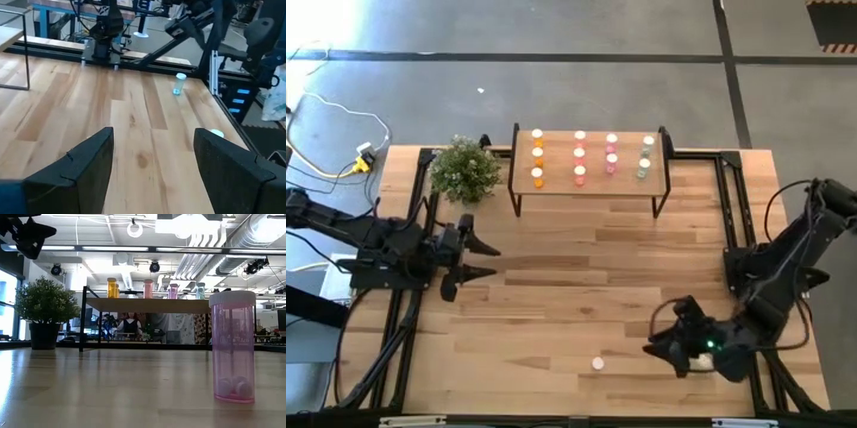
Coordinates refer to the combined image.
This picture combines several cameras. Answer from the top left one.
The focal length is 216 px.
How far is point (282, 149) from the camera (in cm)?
192.2
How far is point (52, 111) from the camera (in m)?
0.481
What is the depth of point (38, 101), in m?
0.502
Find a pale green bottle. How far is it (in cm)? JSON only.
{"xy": [180, 84], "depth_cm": 63.7}
